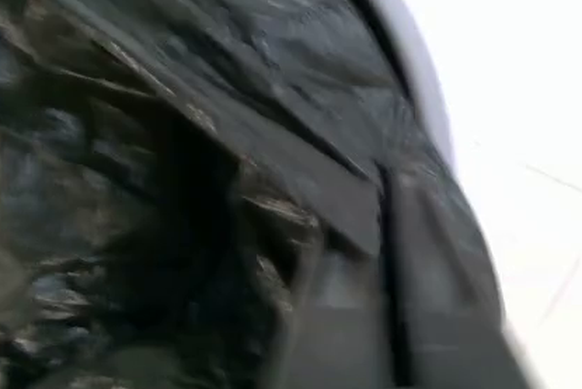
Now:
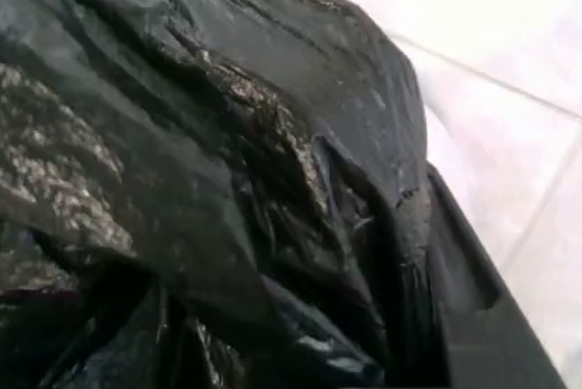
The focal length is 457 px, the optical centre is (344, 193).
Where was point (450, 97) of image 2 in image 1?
[470, 173]
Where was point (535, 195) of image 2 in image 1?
[554, 270]
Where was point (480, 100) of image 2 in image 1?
[499, 177]
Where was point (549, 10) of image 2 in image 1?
[564, 92]
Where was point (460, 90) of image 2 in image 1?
[480, 167]
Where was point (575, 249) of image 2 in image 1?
out of view
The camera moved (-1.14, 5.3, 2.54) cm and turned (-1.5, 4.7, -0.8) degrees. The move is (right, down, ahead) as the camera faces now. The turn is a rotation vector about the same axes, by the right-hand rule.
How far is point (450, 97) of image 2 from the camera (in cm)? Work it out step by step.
Same point in image 1: (470, 173)
Lens distortion: small
Corrected for the turn = (470, 173) rotated by (1.5, -4.7, 0.8) degrees = (431, 163)
Parallax in y = 163 - 97 = 66 px
Pixels from centre = 163 - 193 = -30 px
Depth = (focal length * move down - pixels from centre * move ahead) / parallax = (457 * 5.3 - (-30) * 2.54) / 66 = (2422.1 - (-76.2)) / 66 = 2498.3 / 66 = 37.9 cm
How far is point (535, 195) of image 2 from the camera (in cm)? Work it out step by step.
Same point in image 1: (554, 270)
Lens distortion: small
Corrected for the turn = (554, 270) rotated by (1.5, -4.7, 0.8) degrees = (508, 258)
Parallax in y = 258 - 195 = 63 px
Pixels from centre = 258 - 193 = 65 px
Depth = (focal length * move down - pixels from centre * move ahead) / parallax = (457 * 5.3 - 65 * 2.54) / 63 = (2422.1 - 165.1) / 63 = 2257 / 63 = 35.8 cm
